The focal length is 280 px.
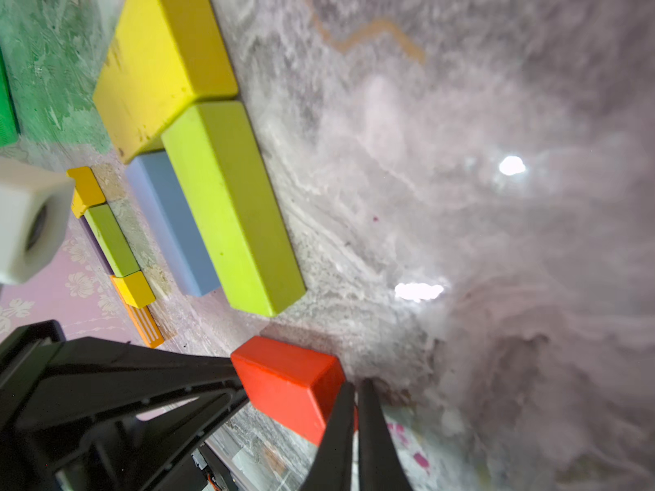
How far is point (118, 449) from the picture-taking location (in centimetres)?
12.9

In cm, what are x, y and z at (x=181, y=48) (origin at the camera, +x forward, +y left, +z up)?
(7.1, 3.6, 4.6)

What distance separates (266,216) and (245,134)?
2.3 cm

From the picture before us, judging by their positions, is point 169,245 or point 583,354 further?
point 169,245

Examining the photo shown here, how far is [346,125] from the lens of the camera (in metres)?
0.062

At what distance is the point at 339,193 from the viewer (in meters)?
0.071

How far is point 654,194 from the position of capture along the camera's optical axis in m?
0.032

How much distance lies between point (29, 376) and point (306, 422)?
0.104 m

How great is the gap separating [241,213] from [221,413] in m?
0.109

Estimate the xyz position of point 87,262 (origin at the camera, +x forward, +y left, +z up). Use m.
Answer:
(0.638, 0.505, -0.034)

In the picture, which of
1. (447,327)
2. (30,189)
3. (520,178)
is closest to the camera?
(520,178)

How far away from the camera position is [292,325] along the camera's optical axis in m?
0.115

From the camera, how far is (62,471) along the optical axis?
0.107 meters

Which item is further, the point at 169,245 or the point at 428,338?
the point at 169,245

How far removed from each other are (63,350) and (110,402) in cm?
3.6

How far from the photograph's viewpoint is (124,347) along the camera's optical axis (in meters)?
0.134

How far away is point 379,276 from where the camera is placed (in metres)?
0.072
